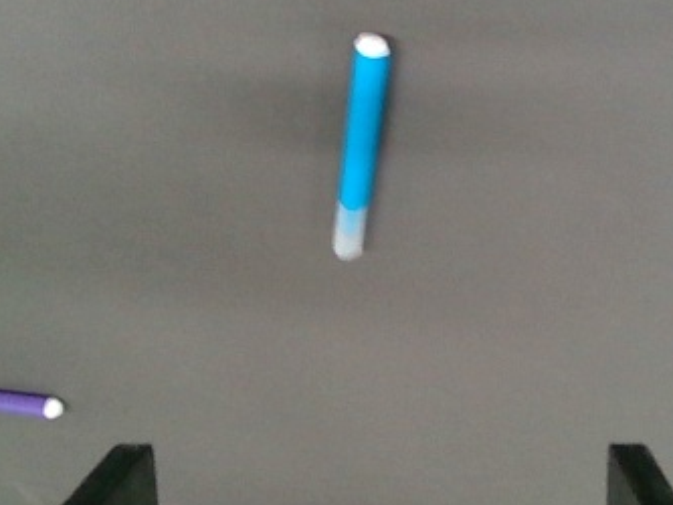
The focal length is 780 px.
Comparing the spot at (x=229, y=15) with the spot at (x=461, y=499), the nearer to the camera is the spot at (x=229, y=15).
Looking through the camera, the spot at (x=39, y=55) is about 438 mm away.
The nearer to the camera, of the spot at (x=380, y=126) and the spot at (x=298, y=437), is the spot at (x=380, y=126).
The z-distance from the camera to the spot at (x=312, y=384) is 539 mm.
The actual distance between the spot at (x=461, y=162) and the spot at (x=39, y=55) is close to 238 mm.
